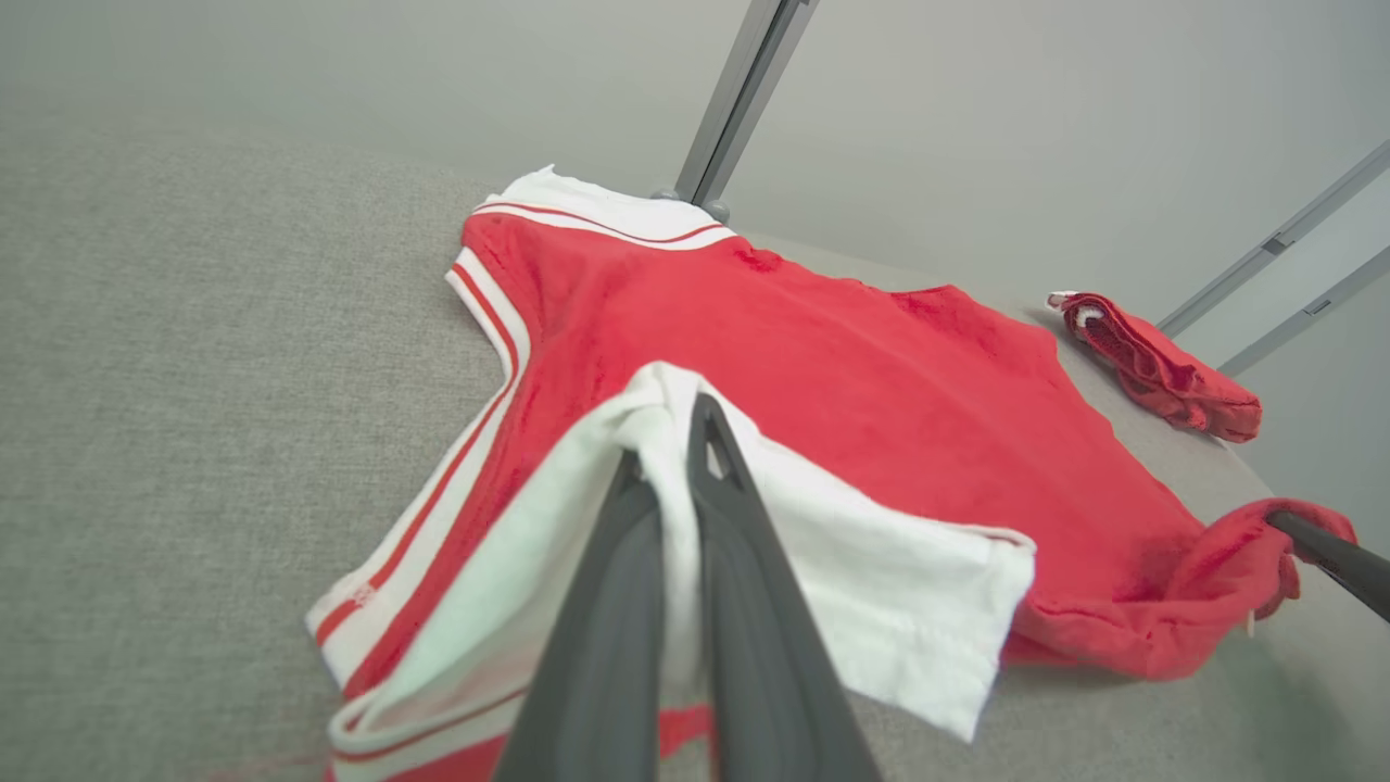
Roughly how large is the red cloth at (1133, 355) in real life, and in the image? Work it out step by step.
Real size ≈ 20.8 cm
Edges: (1049, 298), (1252, 437)
Apparent size = √((1252 − 1049)² + (437 − 298)²) = 246 px
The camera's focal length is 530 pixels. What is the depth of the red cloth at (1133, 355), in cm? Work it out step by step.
Distance from the camera = focal length × real size / apparent size = 530 × 20.8 / 246 = 44.8 cm
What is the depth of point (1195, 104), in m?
0.72
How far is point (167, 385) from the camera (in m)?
0.16
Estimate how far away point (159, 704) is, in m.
0.11
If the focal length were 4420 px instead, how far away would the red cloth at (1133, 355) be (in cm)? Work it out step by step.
Distance from the camera = focal length × real size / apparent size = 4420 × 20.8 / 246 = 373.7 cm
